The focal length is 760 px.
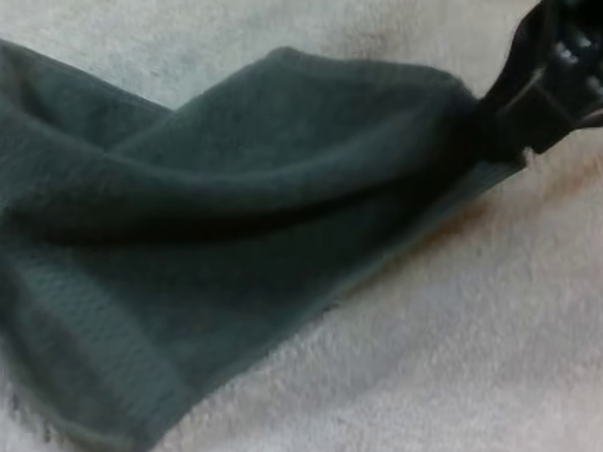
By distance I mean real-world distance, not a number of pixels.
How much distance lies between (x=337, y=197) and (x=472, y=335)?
3.54 inches

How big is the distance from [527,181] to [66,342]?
24.5cm

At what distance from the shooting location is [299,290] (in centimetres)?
35.2

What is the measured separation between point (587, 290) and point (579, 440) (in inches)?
2.96

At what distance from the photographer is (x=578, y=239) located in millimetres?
393

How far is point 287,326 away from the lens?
341 millimetres

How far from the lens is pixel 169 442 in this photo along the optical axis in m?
0.30

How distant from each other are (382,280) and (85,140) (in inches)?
6.08

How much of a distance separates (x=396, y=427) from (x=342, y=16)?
0.23m

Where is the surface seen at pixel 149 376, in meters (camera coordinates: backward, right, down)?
(-0.320, -0.064, 0.064)

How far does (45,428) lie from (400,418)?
146mm

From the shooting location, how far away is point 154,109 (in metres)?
0.37

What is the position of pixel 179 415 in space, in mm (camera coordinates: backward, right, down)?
(-311, -50, 78)

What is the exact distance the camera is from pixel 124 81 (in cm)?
37.5

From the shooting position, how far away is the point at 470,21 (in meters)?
0.45

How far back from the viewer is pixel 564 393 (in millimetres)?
351

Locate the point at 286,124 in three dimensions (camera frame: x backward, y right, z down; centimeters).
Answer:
(-37.6, -0.7, -5.0)

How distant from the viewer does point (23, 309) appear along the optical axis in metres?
0.32
